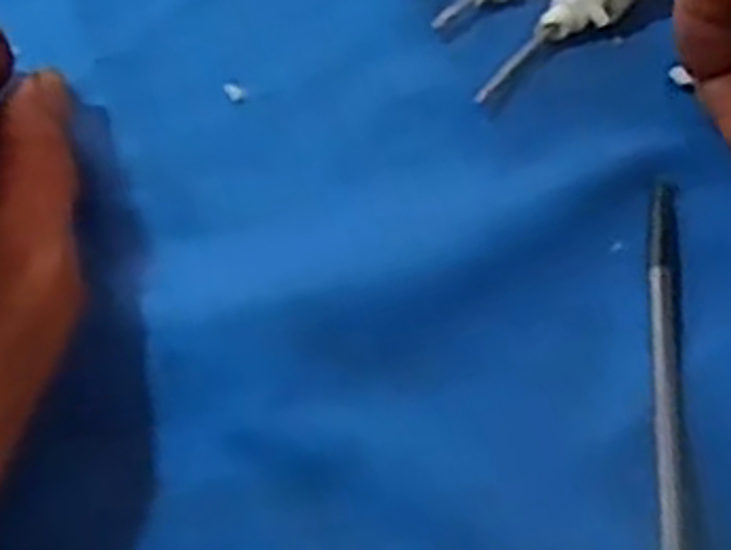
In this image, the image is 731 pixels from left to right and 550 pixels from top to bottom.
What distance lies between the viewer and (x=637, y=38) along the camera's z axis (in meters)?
0.37

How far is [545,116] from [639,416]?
8.5cm

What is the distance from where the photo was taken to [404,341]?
0.32 meters

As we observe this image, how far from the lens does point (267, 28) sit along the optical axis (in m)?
0.36

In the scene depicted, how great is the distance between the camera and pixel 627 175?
347 millimetres

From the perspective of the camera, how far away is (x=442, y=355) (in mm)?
323

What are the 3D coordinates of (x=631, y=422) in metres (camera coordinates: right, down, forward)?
(0.061, 0.034, 0.315)

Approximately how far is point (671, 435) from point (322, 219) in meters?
0.10

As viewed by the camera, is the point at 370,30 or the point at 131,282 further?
the point at 370,30

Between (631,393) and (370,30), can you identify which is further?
(370,30)

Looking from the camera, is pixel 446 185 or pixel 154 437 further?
pixel 446 185

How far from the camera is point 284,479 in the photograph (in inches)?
12.20

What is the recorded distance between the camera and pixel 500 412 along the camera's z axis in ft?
1.04

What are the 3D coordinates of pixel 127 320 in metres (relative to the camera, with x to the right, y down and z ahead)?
(-0.055, 0.010, 0.318)

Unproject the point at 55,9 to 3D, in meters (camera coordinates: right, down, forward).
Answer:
(-0.083, -0.071, 0.362)

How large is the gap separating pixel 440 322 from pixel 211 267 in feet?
0.19

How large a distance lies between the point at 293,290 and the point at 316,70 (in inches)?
2.60

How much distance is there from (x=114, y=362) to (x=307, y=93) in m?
0.09

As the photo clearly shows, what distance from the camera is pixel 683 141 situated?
1.154ft

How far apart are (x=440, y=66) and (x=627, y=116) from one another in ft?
0.17

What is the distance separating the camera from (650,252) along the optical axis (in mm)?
338
